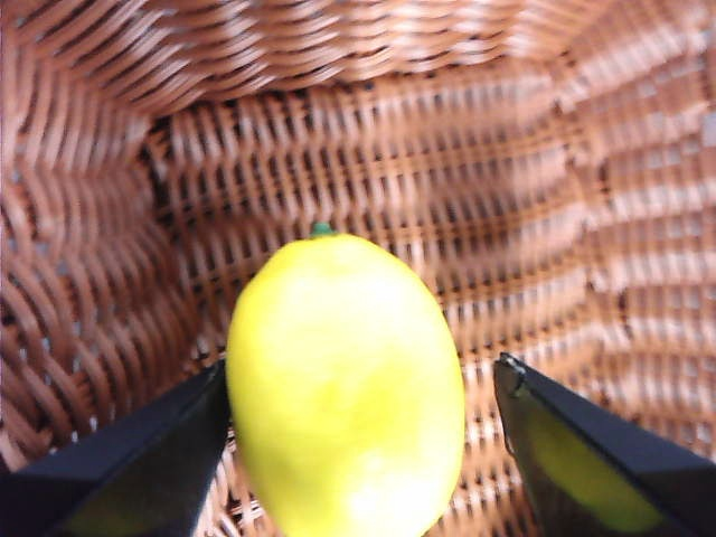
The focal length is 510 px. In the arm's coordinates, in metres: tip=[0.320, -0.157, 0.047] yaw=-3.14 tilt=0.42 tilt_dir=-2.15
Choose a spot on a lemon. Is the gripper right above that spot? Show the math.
Lemon: pixel (347, 386)
Where the gripper would land: (366, 371)
Gap right in the picture ≈ -0.010 m
Gap up in the picture ≈ 0.003 m
Picture right, in the arm's axes = (cos(yaw), sin(yaw)) = (cos(-3.14), sin(-3.14)) = (-1.000, -0.002)
Picture up, in the arm's axes = (-sin(yaw), cos(yaw)) = (0.002, -1.000)
Move = gap right * picture right + gap up * picture up = -0.010 * (-1.000, -0.002) + 0.003 * (0.002, -1.000) = (0.010, -0.003) m
Target = tip + move = (0.320, -0.157) + (0.010, -0.003) = (0.330, -0.160) m
Distance to move = sqrt(0.010^2 + (-0.003)^2) = 0.010 m
Lined up (within 0.02 m)? 0.010 < 0.02, so yes
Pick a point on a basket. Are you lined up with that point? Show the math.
Basket: pixel (370, 134)
Where the gripper would land: (366, 371)
Gap right in the picture ≈ 0.009 m
Gap up in the picture ≈ 0.070 m
Picture right, in the arm's axes = (cos(yaw), sin(yaw)) = (cos(-3.14), sin(-3.14)) = (-1.000, -0.002)
Picture up, in the arm's axes = (-sin(yaw), cos(yaw)) = (0.002, -1.000)
Move = gap right * picture right + gap up * picture up = 0.009 * (-1.000, -0.002) + 0.070 * (0.002, -1.000) = (-0.009, -0.070) m
Target = tip + move = (0.320, -0.157) + (-0.009, -0.070) = (0.311, -0.227) m
Distance to move = sqrt((-0.009)^2 + (-0.070)^2) = 0.071 m
Lined up (within 0.02 m)? 0.071 >= 0.02, so no
